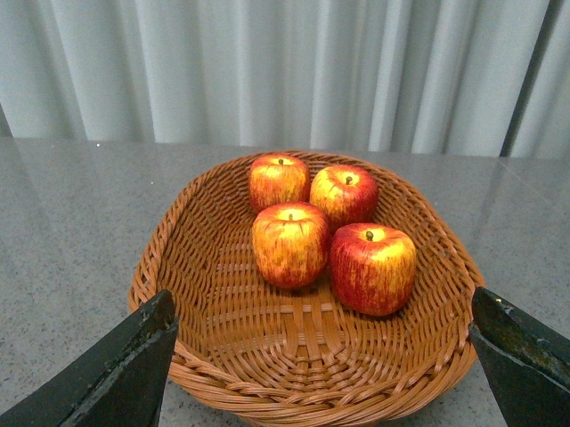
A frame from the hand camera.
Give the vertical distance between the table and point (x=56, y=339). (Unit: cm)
0.0 cm
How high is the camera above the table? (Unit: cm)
21.7 cm
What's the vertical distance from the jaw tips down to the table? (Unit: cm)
14.8 cm
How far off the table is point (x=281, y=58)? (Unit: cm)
15.2 cm
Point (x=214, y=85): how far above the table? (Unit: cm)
10.5 cm
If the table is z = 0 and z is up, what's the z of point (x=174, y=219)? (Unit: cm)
6.6 cm
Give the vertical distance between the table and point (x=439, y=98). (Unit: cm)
9.8 cm
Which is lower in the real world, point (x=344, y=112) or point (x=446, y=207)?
point (x=446, y=207)
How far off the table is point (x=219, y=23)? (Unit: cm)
20.5 cm
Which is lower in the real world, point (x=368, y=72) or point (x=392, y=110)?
point (x=392, y=110)
